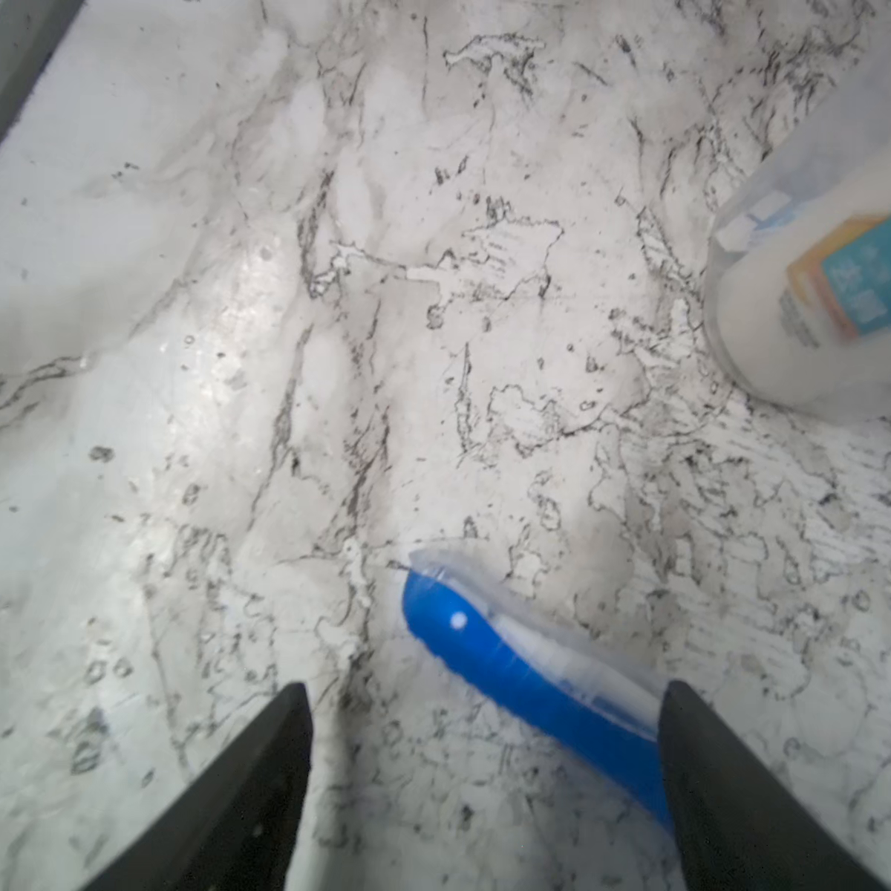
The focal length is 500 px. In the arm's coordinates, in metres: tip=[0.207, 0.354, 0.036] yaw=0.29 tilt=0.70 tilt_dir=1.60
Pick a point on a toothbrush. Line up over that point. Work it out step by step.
Toothbrush: pixel (465, 641)
Spot straight below the gripper: (482, 699)
Offset right in the picture: about -0.004 m
Offset up in the picture: about 0.012 m
Picture right, in the arm's axes = (cos(yaw), sin(yaw)) = (cos(0.29), sin(0.29)) = (0.958, 0.286)
Picture up, in the arm's axes = (-sin(yaw), cos(yaw)) = (-0.286, 0.958)
Move = offset right * picture right + offset up * picture up = -0.004 * (0.958, 0.286) + 0.012 * (-0.286, 0.958) = (-0.007, 0.010) m
Target = tip + move = (0.207, 0.354) + (-0.007, 0.010) = (0.200, 0.364) m
Length of the move = sqrt((-0.007)^2 + 0.010^2) = 0.012 m
Lined up to begin with (within 0.02 m)? 0.012 < 0.02, so yes
